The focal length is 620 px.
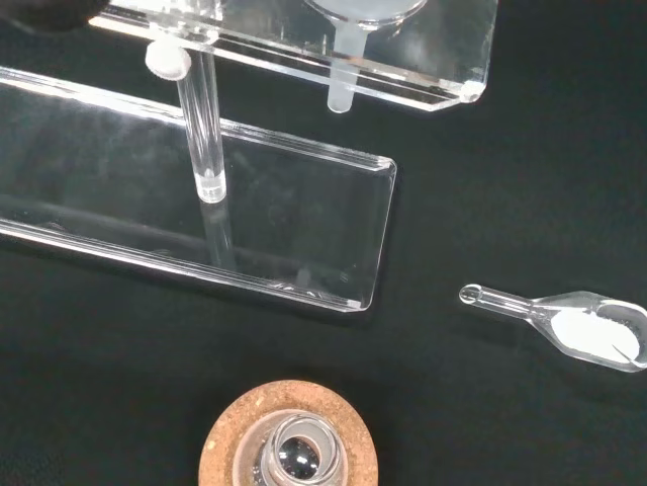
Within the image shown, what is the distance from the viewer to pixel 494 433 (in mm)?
314

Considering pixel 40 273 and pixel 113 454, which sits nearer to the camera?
pixel 113 454

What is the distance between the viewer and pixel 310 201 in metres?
0.354

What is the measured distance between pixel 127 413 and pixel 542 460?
20.5 centimetres

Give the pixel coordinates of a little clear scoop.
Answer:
(565, 323)

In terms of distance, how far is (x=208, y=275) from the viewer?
13.01 inches

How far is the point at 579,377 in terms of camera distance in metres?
0.330

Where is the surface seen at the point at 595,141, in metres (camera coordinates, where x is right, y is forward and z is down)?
(0.169, 0.392, -0.065)

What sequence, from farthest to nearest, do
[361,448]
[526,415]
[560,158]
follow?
[560,158] > [526,415] > [361,448]

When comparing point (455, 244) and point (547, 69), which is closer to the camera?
point (455, 244)

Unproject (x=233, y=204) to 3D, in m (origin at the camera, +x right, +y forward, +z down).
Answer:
(-0.053, 0.348, -0.023)

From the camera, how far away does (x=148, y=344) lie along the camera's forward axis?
313mm

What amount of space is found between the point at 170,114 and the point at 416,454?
23.4 cm

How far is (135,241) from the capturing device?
1.095ft

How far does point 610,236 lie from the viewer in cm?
36.6

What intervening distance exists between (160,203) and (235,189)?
0.042m

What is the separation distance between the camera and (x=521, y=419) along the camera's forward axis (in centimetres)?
31.8

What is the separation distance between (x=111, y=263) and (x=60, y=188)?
5.4 cm
